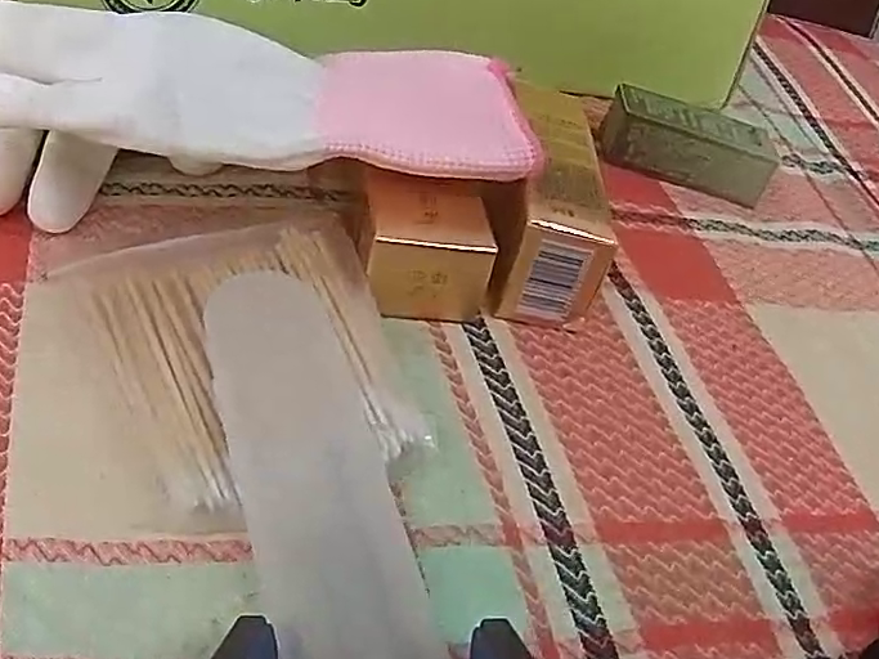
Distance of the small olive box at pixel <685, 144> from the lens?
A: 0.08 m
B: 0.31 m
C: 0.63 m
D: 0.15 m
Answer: B
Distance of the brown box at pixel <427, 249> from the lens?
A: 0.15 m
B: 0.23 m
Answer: B
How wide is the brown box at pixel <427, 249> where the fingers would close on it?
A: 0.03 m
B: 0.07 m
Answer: A
